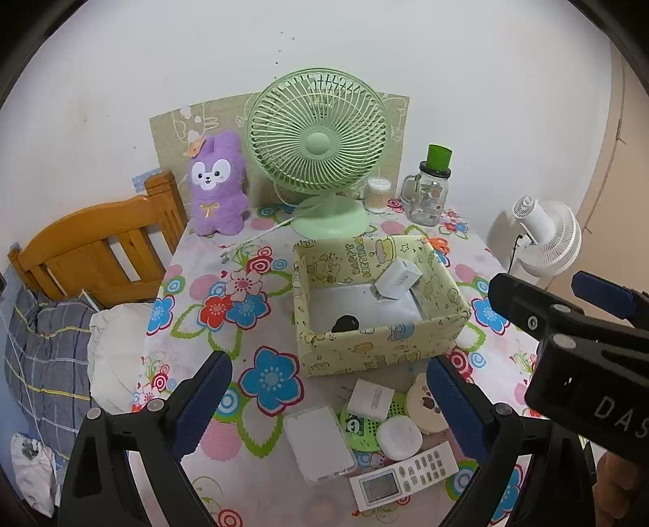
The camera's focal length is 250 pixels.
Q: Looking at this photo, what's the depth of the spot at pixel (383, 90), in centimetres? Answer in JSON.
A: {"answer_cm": 42.5}
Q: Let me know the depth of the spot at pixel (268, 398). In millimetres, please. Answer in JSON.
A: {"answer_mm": 279}
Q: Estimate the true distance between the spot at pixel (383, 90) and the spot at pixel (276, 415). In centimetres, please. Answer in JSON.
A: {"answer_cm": 63.9}
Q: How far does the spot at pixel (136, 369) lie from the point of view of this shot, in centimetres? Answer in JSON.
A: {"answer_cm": 34.5}
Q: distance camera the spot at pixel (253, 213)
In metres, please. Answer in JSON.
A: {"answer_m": 0.567}
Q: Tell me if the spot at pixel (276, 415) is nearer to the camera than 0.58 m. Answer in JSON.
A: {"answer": true}
